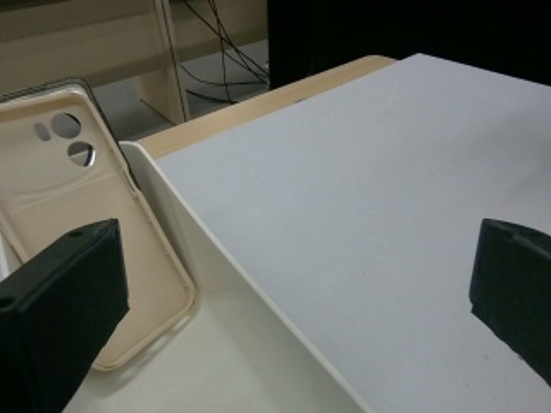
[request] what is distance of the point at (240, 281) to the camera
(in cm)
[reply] The camera is 17.5 centimetres from the point at (240, 281).
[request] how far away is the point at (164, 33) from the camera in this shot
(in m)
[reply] The point at (164, 33) sits about 1.563 metres away.
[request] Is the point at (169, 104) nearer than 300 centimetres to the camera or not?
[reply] Yes
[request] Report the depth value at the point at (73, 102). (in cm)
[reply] Close to 24.5 centimetres.
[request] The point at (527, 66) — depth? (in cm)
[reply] Roughly 100.5 centimetres from the viewpoint.
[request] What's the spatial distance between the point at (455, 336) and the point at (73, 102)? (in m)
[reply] Straight line: 0.296 metres.
